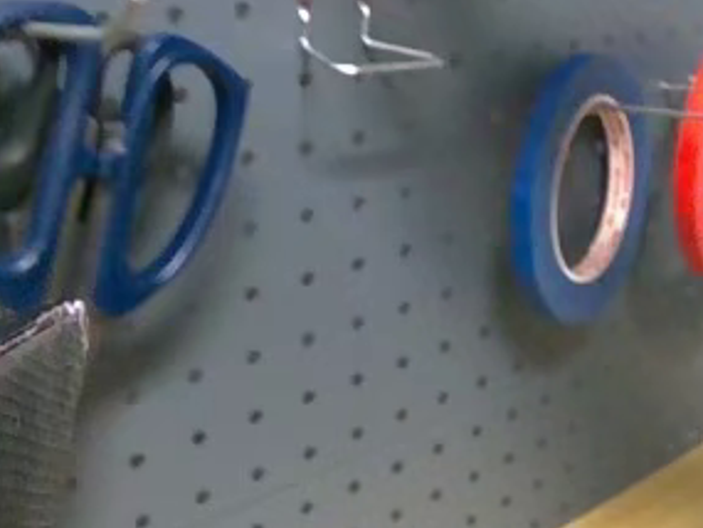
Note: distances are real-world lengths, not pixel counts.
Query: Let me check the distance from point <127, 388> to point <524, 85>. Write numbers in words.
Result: eight inches
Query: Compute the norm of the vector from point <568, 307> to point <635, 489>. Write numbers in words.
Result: seven inches
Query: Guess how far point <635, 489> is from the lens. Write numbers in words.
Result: twenty-one inches
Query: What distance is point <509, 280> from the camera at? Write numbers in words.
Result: seventeen inches
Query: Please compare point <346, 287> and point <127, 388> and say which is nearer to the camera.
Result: point <127, 388>
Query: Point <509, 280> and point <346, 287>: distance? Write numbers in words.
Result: four inches
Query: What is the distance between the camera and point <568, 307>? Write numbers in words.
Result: sixteen inches
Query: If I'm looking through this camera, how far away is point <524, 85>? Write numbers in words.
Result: fifteen inches
